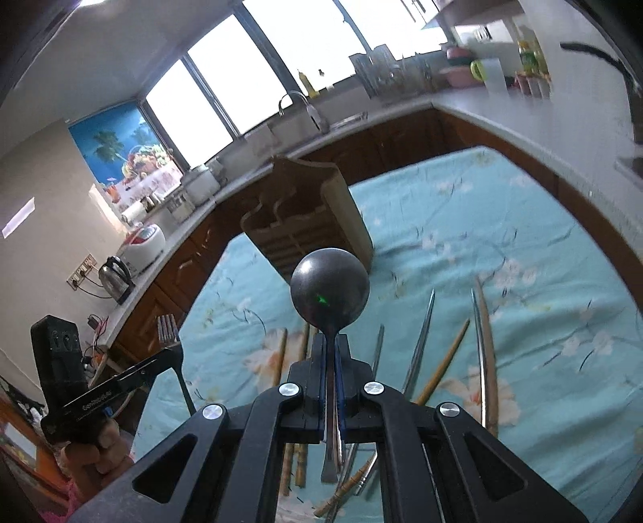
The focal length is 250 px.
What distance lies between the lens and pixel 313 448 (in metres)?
0.197

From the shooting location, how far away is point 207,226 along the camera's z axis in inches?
54.70

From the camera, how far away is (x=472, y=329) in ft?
0.680

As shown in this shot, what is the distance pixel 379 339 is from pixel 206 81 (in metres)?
2.397

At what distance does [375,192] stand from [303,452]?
0.487m

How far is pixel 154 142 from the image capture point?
5.564ft

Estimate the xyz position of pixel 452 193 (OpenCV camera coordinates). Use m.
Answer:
(0.219, -0.145, 0.377)

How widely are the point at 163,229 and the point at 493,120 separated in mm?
2055

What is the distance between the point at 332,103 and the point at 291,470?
6.087ft

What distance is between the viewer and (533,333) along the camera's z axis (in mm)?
164

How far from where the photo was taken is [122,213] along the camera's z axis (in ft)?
4.311

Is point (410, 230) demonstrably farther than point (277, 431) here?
Yes

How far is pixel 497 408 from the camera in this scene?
0.469 feet

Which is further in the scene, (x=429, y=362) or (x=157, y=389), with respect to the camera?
(x=157, y=389)

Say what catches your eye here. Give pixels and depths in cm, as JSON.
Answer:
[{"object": "spoon", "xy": [330, 292], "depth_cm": 10.2}]

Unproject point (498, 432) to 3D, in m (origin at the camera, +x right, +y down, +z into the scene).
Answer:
(0.134, 0.121, 0.129)

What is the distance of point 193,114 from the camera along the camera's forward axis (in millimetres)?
1669

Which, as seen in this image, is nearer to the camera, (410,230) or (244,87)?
(410,230)
